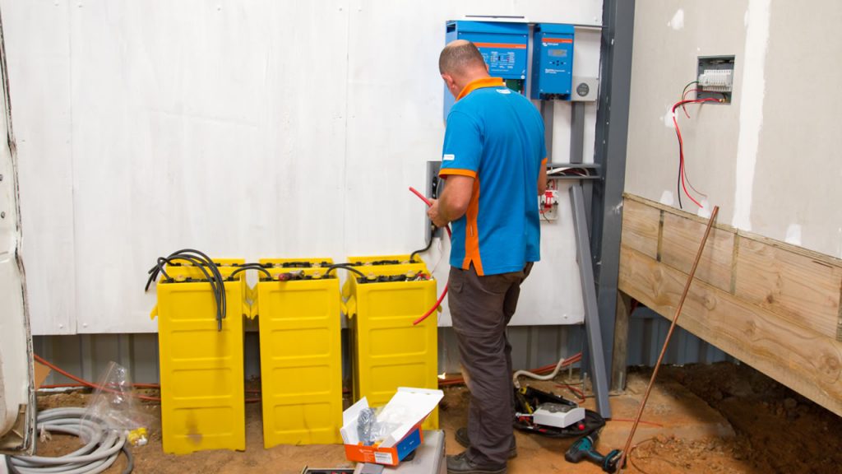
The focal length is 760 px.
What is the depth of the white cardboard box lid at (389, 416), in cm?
268.8
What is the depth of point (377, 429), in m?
2.60
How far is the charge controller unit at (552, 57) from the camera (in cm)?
365.4
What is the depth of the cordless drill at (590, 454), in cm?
325.6
